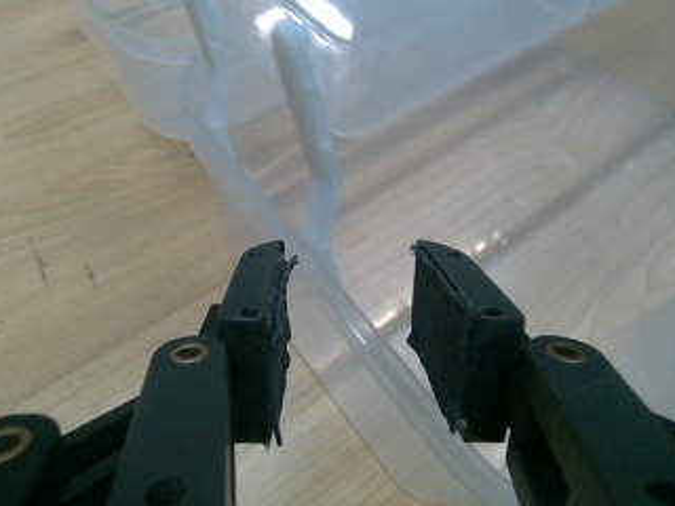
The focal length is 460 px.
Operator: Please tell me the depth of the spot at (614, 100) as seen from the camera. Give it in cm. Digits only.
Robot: 32.4
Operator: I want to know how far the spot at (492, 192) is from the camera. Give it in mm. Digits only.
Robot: 273
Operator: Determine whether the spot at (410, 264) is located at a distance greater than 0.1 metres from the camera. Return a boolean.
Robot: true
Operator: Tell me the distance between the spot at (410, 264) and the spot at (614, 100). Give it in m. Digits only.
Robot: 0.203
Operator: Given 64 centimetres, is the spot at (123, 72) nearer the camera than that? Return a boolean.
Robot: true
